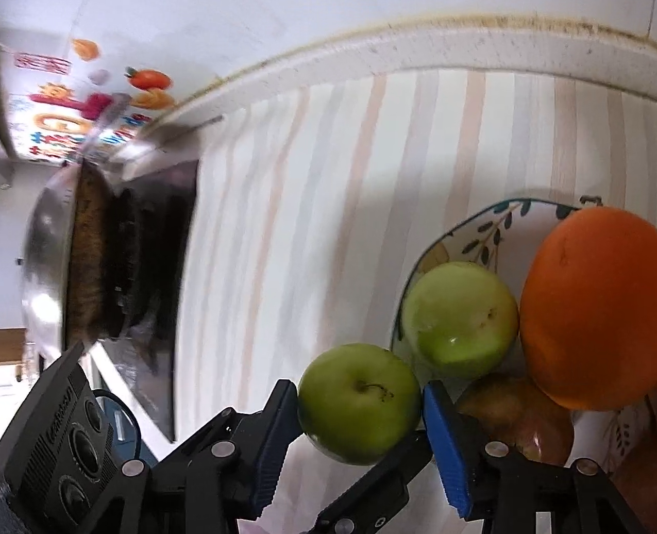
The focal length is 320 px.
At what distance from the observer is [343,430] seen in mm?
107

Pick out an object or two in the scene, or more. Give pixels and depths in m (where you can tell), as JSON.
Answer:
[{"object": "reddish apple", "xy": [521, 415], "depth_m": 0.103}, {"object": "patterned bowl", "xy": [464, 230], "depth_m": 0.160}, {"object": "black hob", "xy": [155, 266], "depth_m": 0.399}, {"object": "metal wok", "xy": [47, 266]}, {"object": "striped mat", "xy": [309, 214], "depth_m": 0.260}]

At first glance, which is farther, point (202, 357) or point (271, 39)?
point (202, 357)

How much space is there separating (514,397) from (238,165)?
1.061 feet

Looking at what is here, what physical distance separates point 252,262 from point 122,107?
13.55 inches

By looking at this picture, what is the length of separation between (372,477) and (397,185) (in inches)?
7.17

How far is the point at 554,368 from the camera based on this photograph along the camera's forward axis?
9.0cm

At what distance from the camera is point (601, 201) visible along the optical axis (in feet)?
0.440

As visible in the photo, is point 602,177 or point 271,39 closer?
point 602,177

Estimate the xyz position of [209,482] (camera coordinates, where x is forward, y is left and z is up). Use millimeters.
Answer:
(57, 29, -48)

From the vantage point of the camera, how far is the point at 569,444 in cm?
9.5

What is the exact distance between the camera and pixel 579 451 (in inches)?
4.63

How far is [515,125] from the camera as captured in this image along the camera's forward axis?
16.8cm

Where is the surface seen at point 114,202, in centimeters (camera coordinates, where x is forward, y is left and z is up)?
(35.1, 28.7, 9.4)

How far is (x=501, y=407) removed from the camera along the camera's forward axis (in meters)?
0.108

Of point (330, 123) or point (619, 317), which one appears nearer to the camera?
point (619, 317)

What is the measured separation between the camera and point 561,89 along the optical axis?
0.482 ft

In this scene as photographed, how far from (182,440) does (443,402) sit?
0.434 m
